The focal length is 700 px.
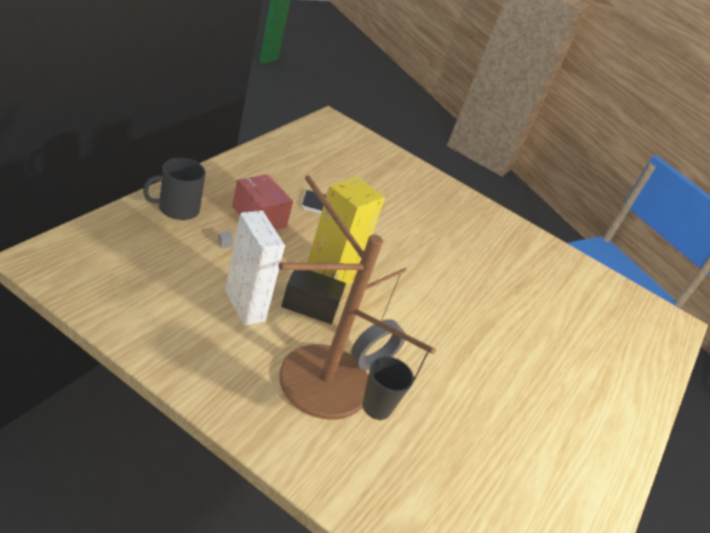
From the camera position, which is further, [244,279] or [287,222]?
[287,222]

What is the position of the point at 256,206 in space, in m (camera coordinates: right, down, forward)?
(-0.200, -0.121, 1.418)

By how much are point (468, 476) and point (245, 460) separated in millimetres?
358

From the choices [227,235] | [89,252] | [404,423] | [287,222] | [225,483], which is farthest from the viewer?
[225,483]

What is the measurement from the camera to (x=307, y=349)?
4.009 ft

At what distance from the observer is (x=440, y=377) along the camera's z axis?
1275 millimetres

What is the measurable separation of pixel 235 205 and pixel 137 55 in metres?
0.485

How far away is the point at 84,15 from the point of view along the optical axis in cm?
146.7

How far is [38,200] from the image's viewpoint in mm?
1645

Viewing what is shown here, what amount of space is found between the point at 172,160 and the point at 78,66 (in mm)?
347

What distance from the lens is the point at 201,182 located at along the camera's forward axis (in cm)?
138.8

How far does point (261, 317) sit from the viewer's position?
125.3 cm

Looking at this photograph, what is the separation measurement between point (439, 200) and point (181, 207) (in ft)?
2.134

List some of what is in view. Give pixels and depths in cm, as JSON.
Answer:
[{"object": "block", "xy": [313, 294], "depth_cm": 126.8}, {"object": "mug", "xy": [176, 192], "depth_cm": 137.4}, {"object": "box", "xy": [253, 267], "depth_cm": 116.9}]

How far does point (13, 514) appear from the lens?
1.838 metres

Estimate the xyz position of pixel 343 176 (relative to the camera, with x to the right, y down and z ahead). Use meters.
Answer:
(-0.028, -0.219, 1.703)

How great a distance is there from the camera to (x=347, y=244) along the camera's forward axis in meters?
1.292
